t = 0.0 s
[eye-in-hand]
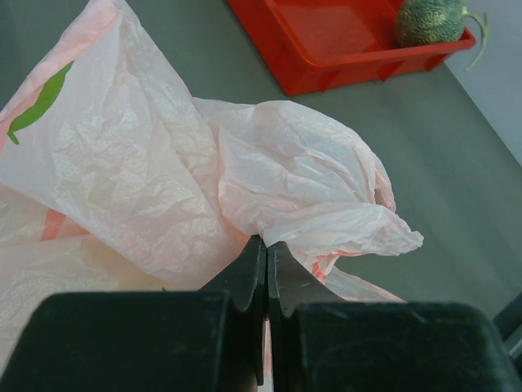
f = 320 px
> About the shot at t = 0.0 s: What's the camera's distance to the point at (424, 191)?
47.1 centimetres
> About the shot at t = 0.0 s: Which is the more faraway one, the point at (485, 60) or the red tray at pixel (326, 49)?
the point at (485, 60)
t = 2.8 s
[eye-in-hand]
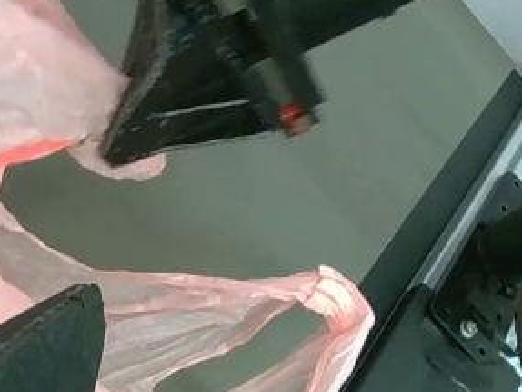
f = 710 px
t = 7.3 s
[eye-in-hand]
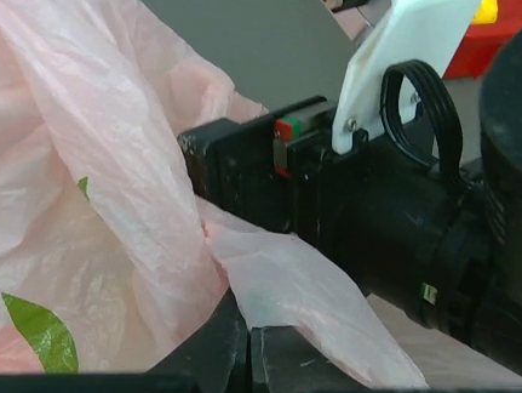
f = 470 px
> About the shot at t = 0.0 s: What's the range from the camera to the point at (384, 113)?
51.5 centimetres
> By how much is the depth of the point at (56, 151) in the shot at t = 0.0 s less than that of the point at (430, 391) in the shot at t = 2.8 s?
34.3 centimetres
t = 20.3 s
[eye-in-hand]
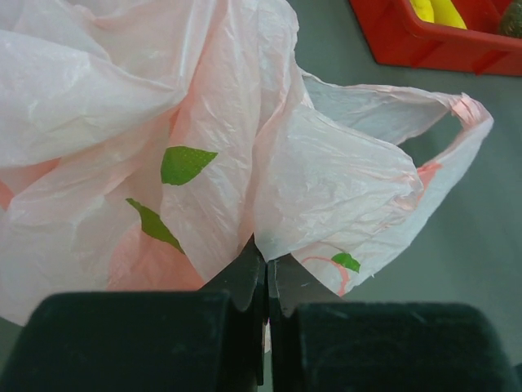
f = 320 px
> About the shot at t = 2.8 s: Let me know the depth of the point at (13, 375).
10.6 centimetres
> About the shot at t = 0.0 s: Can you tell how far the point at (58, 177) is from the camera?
15.5 centimetres
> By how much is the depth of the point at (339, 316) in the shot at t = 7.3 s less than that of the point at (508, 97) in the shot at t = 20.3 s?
39.7 centimetres
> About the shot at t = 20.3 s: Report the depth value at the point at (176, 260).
16.8 centimetres
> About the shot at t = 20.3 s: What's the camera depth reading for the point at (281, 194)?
13.1 centimetres
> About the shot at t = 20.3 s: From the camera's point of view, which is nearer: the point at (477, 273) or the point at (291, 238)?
the point at (291, 238)
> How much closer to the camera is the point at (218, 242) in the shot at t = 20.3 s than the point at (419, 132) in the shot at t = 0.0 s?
38.6 centimetres
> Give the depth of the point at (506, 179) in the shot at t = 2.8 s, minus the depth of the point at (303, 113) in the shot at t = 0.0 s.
44.7 centimetres
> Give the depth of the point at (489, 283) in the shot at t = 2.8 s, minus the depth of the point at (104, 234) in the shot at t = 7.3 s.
36.4 centimetres
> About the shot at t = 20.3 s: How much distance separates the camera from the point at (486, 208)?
39.9 centimetres
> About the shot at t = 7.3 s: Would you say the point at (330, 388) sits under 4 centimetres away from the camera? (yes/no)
no
